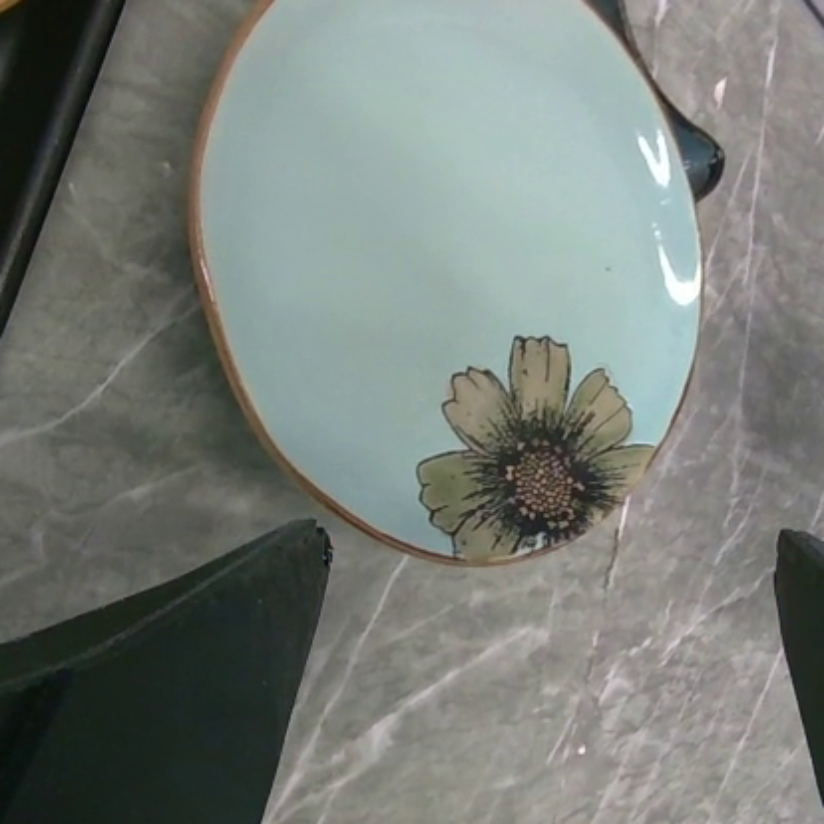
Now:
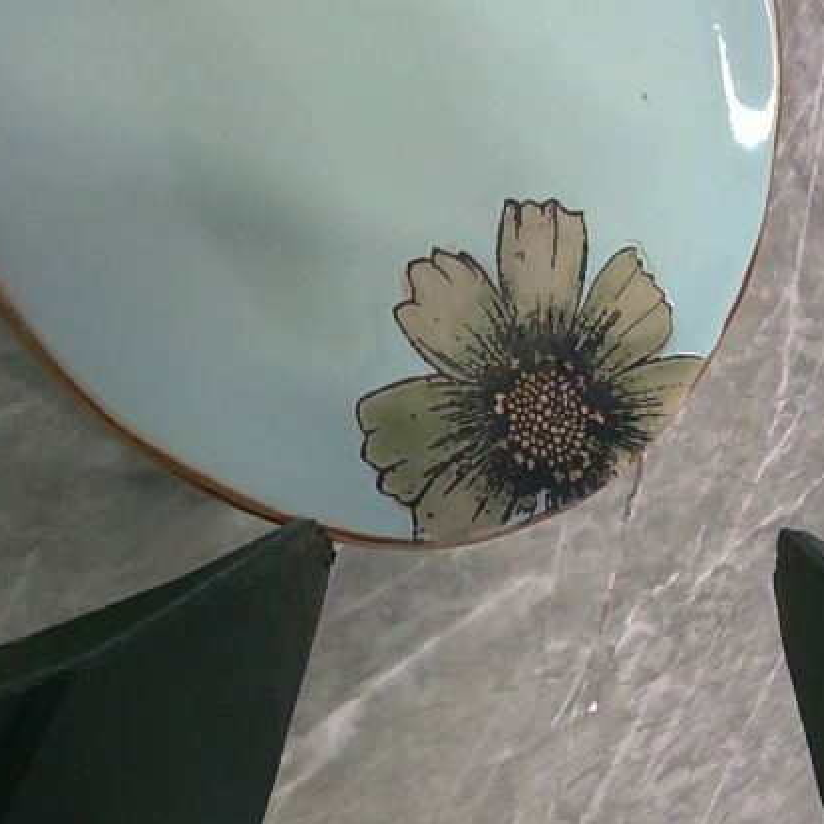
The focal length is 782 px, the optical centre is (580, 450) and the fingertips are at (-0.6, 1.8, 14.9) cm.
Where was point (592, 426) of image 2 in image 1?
[575, 492]
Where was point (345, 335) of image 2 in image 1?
[411, 418]
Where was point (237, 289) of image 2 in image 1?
[351, 387]
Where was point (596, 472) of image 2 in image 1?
[578, 523]
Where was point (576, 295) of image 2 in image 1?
[562, 400]
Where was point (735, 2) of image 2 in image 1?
[667, 208]
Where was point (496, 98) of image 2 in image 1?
[508, 271]
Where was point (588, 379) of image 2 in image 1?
[571, 459]
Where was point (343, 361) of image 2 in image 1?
[409, 435]
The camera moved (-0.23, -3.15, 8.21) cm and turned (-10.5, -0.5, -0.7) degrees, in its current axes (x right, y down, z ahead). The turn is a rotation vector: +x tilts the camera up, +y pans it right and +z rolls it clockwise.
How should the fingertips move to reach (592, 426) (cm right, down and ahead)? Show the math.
Same point in image 1: (575, 492)
Lens distortion: small
Corrected for the turn = (575, 492) rotated by (10.5, 0.5, 0.7) degrees = (582, 348)
Disparity in y = 348 - 426 = -78 px
Pixels from centre = 348 - 450 = -102 px
Depth = (focal length * move down - pixels from centre * move ahead) / disparity = (782 * (-3.15) - (-102) * 8.21) / (-78) = (-2463.3 - (-837.42)) / (-78) = -1625.88 / (-78) = 20.8 cm
Right of the camera = (x - centre x) * depth / focal length = (592 - 580) * 20.8 / 782 = 0.3 cm
Down from the camera = (y - centre y) * depth / focal length = (426 - 450) * 20.8 / 782 = -0.6 cm
Offset = (right, down, depth) - fingertips = (0.3, -0.6, 20.8) - (-0.6, 1.8, 14.9) = (0.9, -2.4, 5.9) cm
Between the fingers? no
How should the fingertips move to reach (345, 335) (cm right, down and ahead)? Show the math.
Same point in image 1: (411, 418)
Lens distortion: small
Corrected for the turn = (411, 418) rotated by (10.5, 0.5, 0.7) degrees = (415, 270)
Disparity in x = 415 - 345 = 70 px
Pixels from centre = 415 - 580 = -165 px
Depth = (focal length * move right - pixels from centre * move ahead) / disparity = (782 * (-0.23) - (-165) * 8.21) / 70 = (-179.86 - (-1354.65)) / 70 = 1174.79 / 70 = 16.8 cm
Right of the camera = (x - centre x) * depth / focal length = (345 - 580) * 16.8 / 782 = -5.0 cm
Down from the camera = (y - centre y) * depth / focal length = (335 - 450) * 16.8 / 782 = -2.5 cm
Offset = (right, down, depth) - fingertips = (-5.0, -2.5, 16.8) - (-0.6, 1.8, 14.9) = (-4.4, -4.3, 1.9) cm
Between the fingers? no
